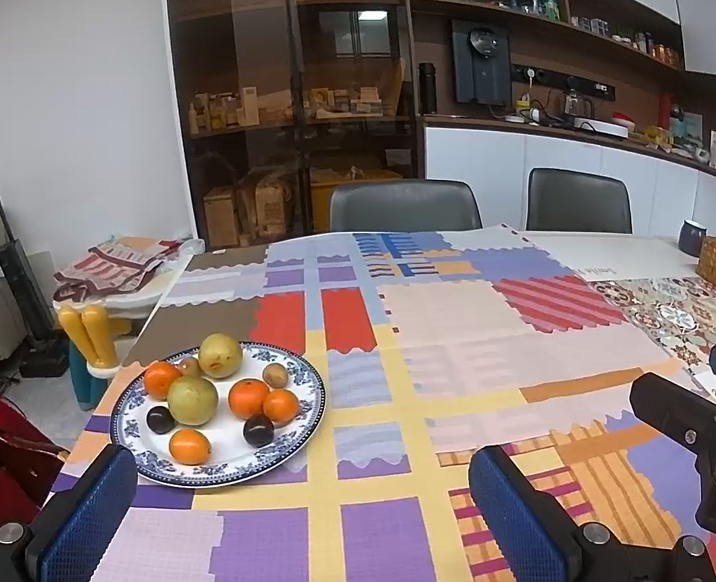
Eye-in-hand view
real distance pixel [195, 144] to pixel [244, 528]:
1.37m
pixel [60, 184] distance from pixel [290, 360]:
1.77m
lens-to-pixel [290, 360] distance:
0.43m
pixel [195, 144] distance to camera:
1.32m
